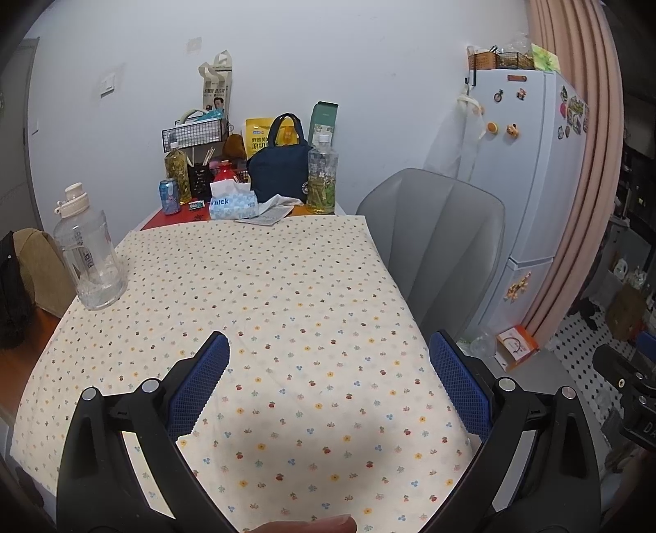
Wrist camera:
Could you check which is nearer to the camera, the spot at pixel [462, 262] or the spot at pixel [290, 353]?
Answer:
spot at pixel [290, 353]
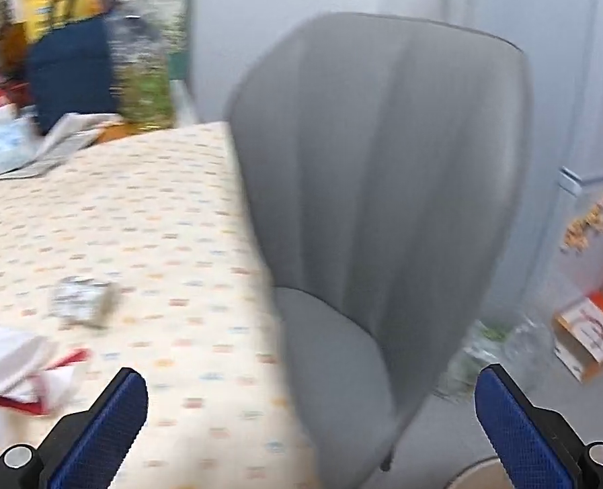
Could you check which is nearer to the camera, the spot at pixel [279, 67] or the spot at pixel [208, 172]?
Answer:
spot at pixel [208, 172]
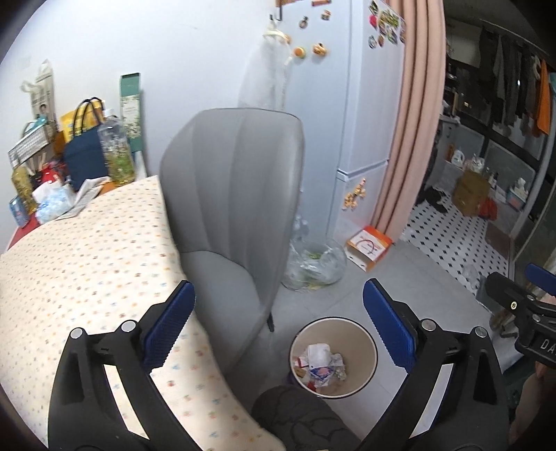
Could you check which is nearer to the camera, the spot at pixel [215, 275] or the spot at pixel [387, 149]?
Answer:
spot at pixel [215, 275]
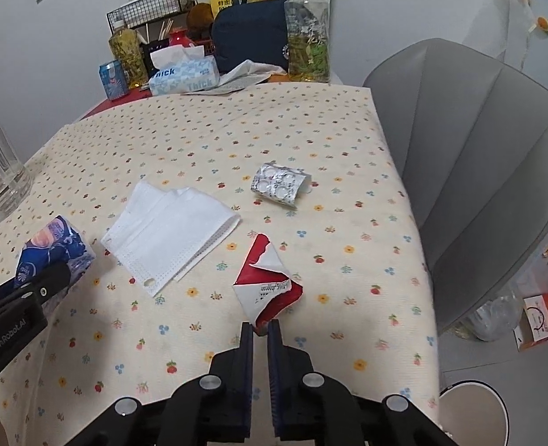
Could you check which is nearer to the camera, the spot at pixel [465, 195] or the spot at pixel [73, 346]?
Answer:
spot at pixel [73, 346]
